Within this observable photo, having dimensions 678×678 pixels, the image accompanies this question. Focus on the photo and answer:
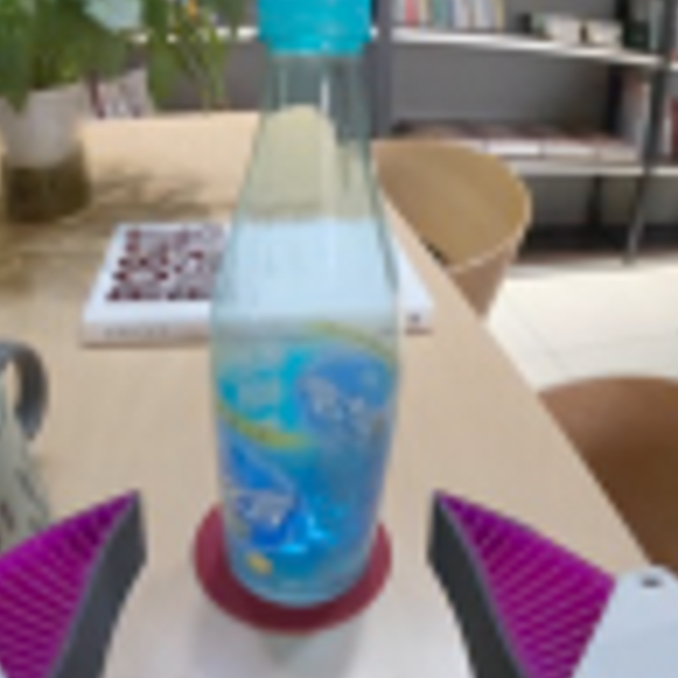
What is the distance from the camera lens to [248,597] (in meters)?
0.24

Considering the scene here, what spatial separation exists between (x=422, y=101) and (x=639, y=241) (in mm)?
1150

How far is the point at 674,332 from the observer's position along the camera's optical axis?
1863mm

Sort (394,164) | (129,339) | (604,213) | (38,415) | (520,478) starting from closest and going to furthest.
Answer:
(38,415)
(520,478)
(129,339)
(394,164)
(604,213)

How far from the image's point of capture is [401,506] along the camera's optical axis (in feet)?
0.97

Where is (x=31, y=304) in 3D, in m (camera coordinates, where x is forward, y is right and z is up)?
(0.427, -0.235, 0.022)

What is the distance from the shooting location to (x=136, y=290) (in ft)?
1.36

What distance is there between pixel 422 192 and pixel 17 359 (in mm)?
772

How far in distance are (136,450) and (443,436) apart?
0.552ft

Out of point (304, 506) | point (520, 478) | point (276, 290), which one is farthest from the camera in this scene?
point (520, 478)

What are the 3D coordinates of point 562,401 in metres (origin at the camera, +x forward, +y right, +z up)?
(0.449, 0.173, -0.051)

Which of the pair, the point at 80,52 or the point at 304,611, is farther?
the point at 80,52

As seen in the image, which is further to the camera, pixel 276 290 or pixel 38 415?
pixel 38 415

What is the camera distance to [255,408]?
0.597 feet

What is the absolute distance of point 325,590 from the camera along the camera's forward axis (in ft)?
0.77

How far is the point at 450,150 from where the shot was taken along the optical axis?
2.932ft

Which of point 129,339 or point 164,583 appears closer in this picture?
point 164,583

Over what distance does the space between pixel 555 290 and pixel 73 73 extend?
1.89 m

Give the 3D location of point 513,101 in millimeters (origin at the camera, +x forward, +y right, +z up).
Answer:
(2153, 689, 886)

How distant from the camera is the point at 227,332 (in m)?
0.18

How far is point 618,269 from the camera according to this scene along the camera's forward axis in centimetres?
224.1

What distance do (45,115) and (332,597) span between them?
495 millimetres

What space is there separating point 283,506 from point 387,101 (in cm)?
166.0
